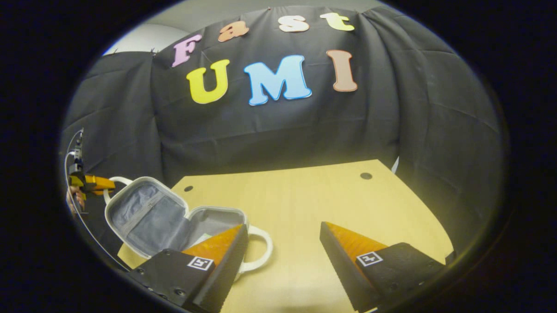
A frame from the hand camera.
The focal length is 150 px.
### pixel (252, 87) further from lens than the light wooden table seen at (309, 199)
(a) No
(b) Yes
b

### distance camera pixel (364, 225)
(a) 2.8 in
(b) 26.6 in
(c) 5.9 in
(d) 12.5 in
d

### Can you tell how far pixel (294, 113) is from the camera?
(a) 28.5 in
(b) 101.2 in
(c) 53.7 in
a

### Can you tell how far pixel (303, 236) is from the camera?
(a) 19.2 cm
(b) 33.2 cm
b

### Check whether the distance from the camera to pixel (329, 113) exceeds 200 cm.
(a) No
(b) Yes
a

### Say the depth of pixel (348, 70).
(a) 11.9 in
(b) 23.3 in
b

